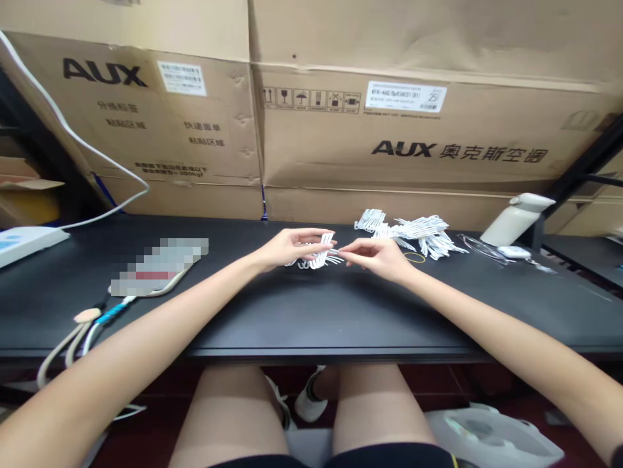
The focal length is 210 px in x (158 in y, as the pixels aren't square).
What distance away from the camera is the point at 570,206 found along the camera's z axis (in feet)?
1.749

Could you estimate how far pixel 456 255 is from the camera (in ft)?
1.469

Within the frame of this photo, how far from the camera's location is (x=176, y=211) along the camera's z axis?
0.584 meters

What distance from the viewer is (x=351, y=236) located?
21.63 inches

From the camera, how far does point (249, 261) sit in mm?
289

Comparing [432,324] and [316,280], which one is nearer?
[432,324]

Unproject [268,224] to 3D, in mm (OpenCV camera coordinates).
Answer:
(-116, -37, 576)

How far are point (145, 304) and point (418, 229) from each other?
0.509m

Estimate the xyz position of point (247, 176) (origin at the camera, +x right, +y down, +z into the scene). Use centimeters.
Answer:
(-14.4, -17.5, 48.4)

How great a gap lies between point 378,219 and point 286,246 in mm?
300

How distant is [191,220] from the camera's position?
58.3cm

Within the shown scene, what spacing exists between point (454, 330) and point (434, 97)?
0.520 metres

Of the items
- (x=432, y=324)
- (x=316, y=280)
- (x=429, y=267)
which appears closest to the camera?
(x=432, y=324)

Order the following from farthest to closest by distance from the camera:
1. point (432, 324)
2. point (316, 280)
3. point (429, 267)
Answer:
point (429, 267) → point (316, 280) → point (432, 324)

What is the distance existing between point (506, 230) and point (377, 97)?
507 mm

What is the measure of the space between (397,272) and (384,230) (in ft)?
0.684

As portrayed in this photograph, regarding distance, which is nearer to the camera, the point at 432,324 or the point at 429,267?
the point at 432,324

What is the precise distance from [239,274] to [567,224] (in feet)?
3.060

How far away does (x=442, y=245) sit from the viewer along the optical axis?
42.6 centimetres

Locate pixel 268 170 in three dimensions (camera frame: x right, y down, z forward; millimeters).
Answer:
(-94, -189, 470)

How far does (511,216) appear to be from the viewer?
1.528 feet

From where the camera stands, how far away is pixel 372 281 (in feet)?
1.220
